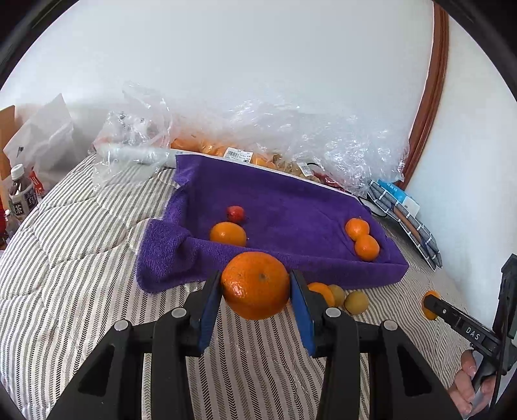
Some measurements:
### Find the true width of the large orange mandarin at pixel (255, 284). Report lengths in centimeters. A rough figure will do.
4

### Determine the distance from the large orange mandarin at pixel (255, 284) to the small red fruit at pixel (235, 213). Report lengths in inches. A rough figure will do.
6

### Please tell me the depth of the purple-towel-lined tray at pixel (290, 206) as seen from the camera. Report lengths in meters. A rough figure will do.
0.33

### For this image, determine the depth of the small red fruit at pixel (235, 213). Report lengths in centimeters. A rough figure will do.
24

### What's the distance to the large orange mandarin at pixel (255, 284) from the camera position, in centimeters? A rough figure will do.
10

